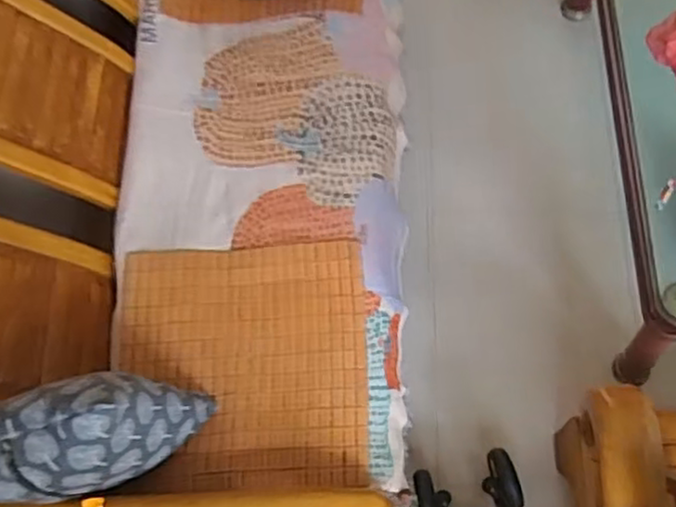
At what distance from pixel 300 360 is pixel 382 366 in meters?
0.15

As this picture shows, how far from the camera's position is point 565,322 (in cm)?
175.0

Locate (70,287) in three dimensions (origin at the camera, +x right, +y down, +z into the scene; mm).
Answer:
(-481, 74, 1384)

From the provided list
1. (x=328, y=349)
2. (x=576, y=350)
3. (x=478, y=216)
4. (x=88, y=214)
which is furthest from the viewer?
(x=478, y=216)

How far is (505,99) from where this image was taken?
201.5cm

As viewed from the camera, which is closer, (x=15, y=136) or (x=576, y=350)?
(x=15, y=136)

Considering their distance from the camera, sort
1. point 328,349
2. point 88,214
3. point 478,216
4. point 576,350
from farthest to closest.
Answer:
point 478,216
point 576,350
point 88,214
point 328,349

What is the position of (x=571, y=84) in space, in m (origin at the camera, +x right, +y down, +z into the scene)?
(0.689, -0.481, 2.042)

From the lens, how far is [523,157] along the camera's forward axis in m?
2.00

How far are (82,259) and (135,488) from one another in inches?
18.29

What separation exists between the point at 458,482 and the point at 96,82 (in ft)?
3.72

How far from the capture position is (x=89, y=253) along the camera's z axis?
142.0cm

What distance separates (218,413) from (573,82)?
55.95 inches

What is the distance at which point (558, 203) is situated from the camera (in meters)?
1.95

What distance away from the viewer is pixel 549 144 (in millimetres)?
2011

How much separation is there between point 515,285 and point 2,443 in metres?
1.24

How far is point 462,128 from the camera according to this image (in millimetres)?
1996

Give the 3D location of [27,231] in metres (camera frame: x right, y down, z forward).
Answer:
(-0.539, -0.028, 1.354)

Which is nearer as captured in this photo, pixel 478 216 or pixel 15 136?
pixel 15 136

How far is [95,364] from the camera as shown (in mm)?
1365

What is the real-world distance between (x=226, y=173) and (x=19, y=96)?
0.38 meters

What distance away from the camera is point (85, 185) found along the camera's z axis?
4.838 ft

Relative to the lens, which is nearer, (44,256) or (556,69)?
(44,256)
